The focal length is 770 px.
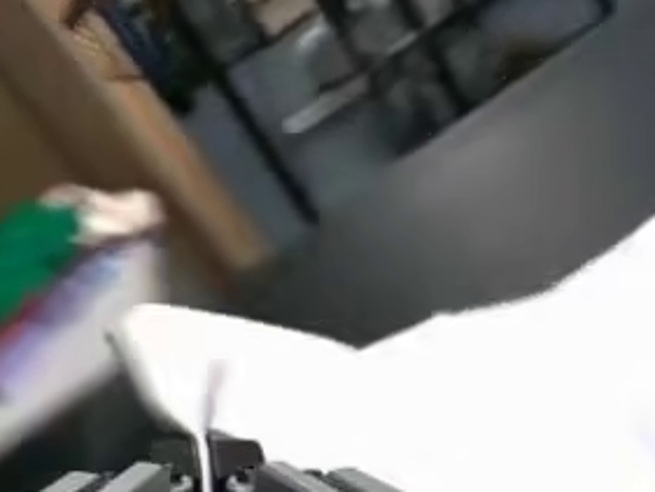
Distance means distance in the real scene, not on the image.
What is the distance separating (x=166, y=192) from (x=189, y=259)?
137mm

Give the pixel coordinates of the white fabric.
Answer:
(357,409)

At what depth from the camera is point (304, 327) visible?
1.664ft

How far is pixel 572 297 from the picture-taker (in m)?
0.378

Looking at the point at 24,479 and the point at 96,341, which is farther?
the point at 96,341

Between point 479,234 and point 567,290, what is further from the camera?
point 479,234

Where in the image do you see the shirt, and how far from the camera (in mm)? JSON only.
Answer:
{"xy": [639, 397], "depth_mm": 311}

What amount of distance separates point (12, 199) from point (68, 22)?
16.29 inches

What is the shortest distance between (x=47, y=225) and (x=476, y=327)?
0.634 metres

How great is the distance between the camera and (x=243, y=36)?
19.963 feet

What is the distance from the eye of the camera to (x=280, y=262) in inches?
23.82

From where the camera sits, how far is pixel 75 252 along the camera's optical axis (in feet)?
2.757

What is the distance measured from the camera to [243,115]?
145.1 cm

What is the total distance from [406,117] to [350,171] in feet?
1.070

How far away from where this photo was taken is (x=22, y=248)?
0.853 m

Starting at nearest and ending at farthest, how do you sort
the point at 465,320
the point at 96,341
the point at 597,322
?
1. the point at 597,322
2. the point at 465,320
3. the point at 96,341

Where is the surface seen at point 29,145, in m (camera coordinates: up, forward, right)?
(0.199, 1.431, -0.584)

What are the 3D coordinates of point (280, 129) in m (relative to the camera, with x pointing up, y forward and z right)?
(0.592, 3.958, -0.251)

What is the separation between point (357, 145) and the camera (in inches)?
124.03
